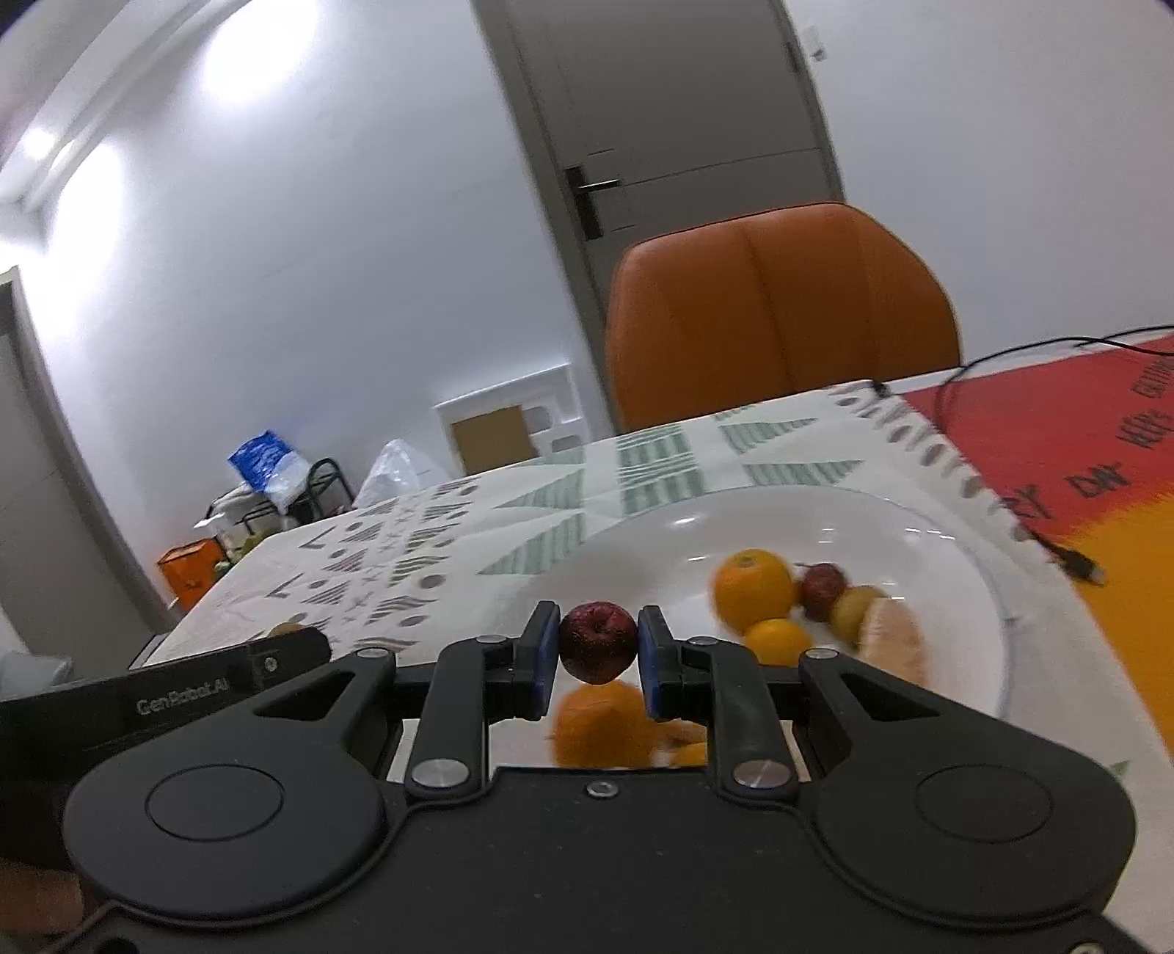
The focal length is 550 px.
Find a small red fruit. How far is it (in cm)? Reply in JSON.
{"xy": [599, 643], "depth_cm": 11.9}
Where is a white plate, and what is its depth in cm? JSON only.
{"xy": [984, 587], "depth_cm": 16.4}
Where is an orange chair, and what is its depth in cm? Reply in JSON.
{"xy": [777, 323], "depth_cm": 70.0}
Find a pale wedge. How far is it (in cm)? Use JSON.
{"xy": [894, 641], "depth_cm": 16.5}
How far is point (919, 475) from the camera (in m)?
0.285
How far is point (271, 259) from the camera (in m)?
1.536
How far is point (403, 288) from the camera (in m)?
1.593
